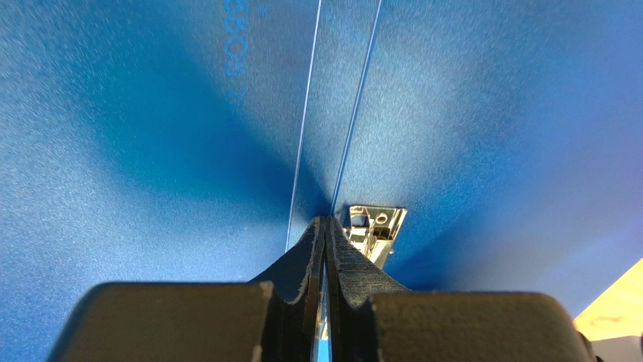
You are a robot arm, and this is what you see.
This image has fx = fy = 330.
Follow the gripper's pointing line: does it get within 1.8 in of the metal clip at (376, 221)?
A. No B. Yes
B
